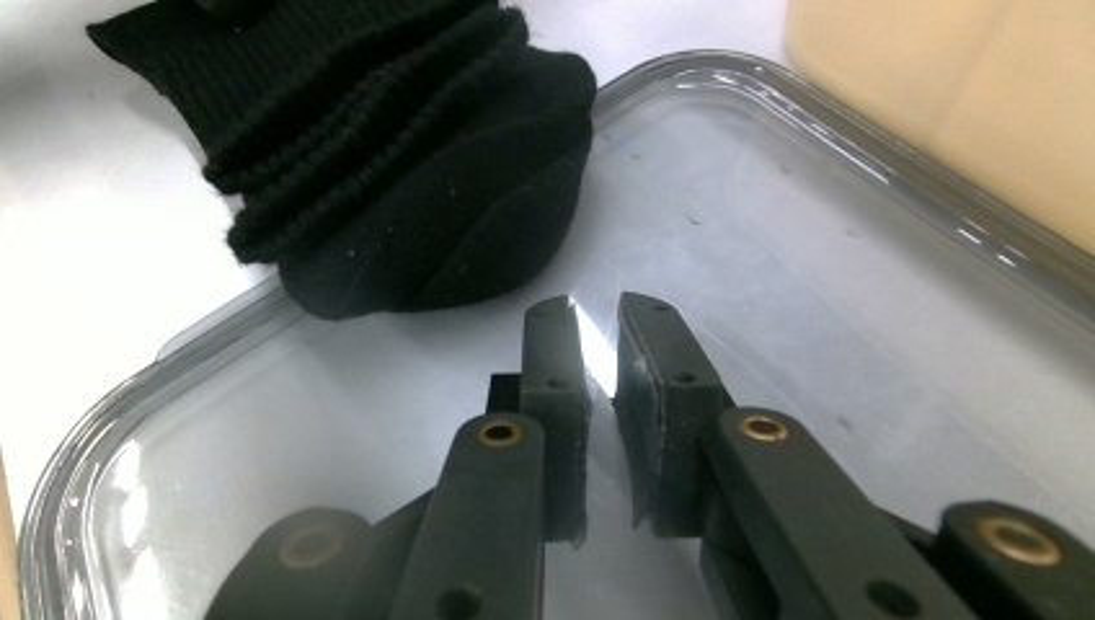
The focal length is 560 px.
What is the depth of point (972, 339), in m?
0.11
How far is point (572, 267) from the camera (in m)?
0.13
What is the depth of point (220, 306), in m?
0.14
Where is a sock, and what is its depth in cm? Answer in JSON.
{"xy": [450, 238], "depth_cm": 10.9}
